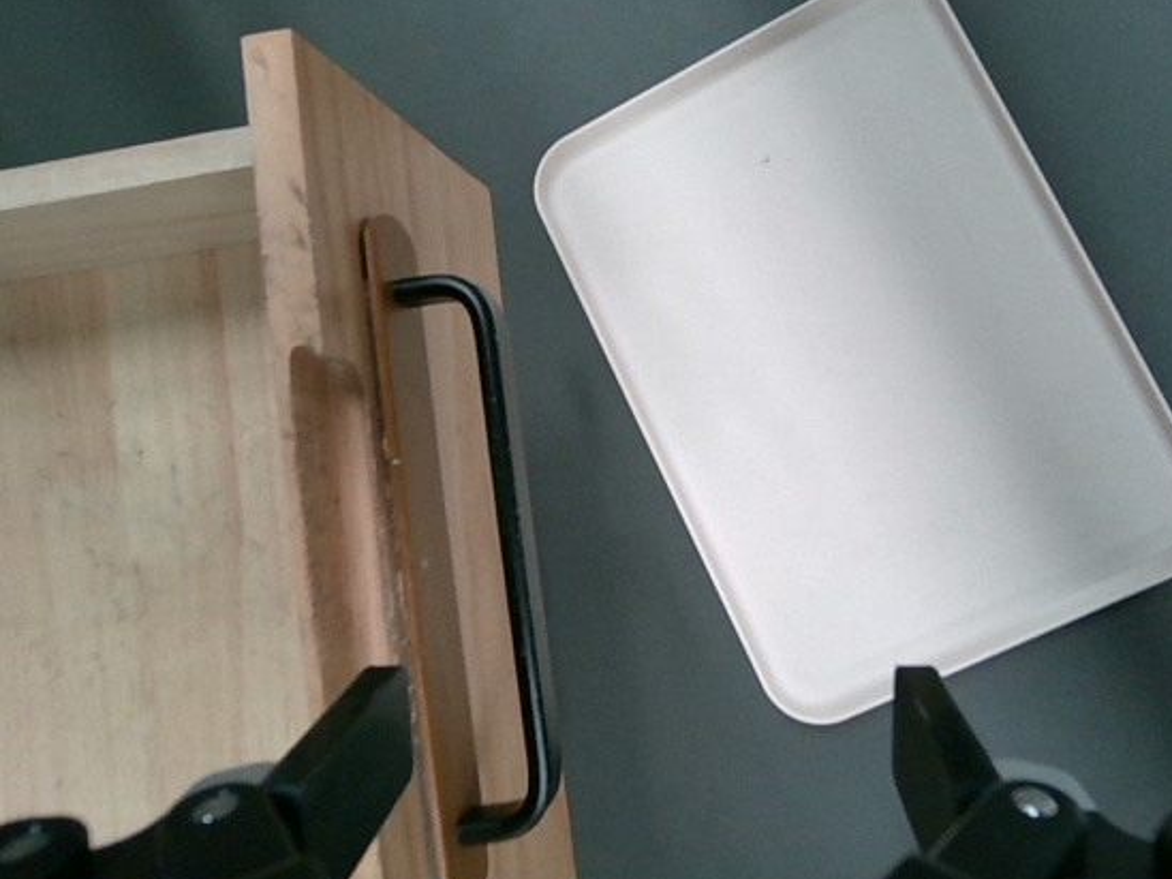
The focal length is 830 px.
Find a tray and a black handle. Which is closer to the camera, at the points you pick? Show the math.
Tray: pixel (924, 456), depth ≈ 48.0 cm
Black handle: pixel (492, 824), depth ≈ 23.9 cm
Comparison: 23.9 < 48.0
Closer to the camera: black handle
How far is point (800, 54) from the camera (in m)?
0.501
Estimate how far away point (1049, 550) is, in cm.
46.7
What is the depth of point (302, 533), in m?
0.208
